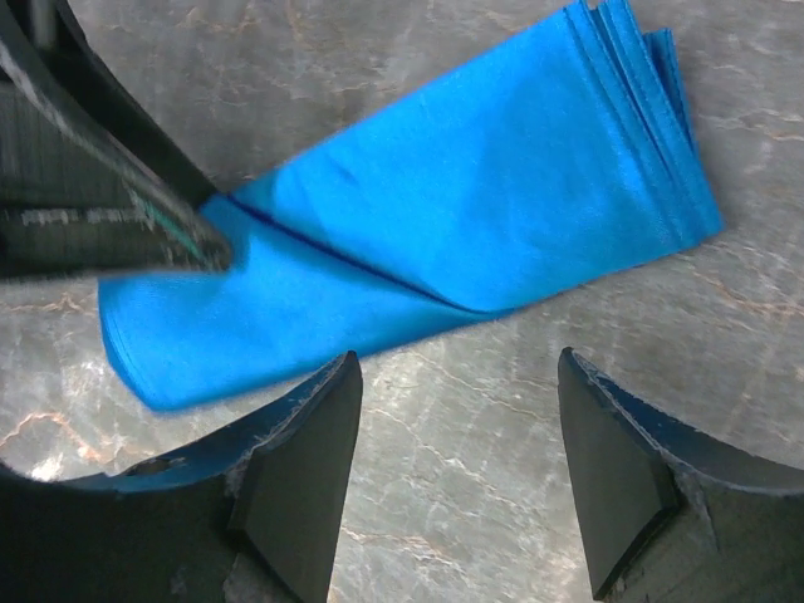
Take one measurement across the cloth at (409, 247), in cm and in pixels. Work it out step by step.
Real span: about 8.6 cm
Edge pixels: (362, 120), (440, 331)
Span in the image = sqrt((440 - 362)^2 + (331 - 120)^2) = 225 px
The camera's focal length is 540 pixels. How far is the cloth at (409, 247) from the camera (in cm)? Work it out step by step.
Depth = focal length * real span / span in the image = 540 * 8.6 / 225 = 20.6 cm
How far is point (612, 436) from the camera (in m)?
0.096
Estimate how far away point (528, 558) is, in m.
0.211
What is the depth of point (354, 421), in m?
0.138
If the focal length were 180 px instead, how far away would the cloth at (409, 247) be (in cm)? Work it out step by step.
Depth = focal length * real span / span in the image = 180 * 8.6 / 225 = 6.9 cm
